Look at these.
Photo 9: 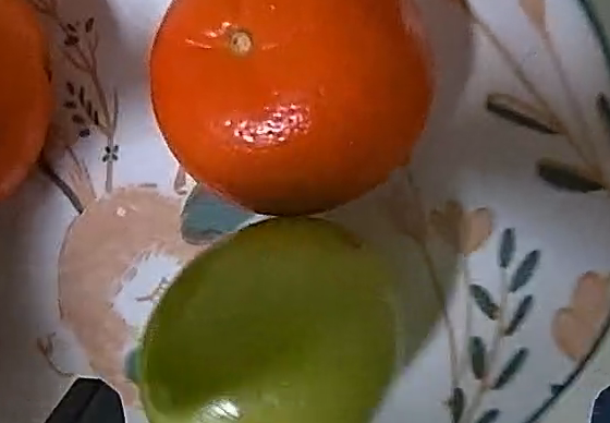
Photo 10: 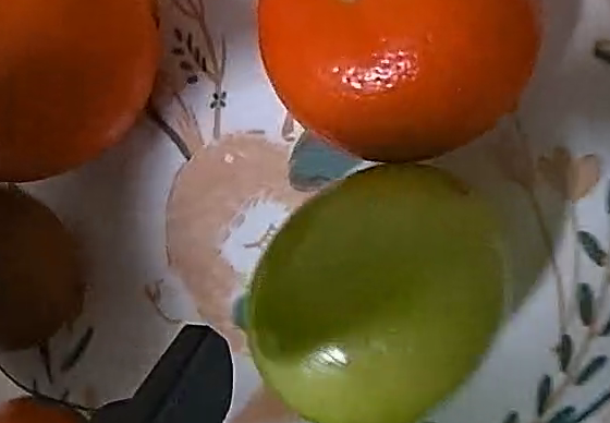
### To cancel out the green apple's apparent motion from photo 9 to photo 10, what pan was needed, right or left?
right

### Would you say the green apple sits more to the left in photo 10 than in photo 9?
no

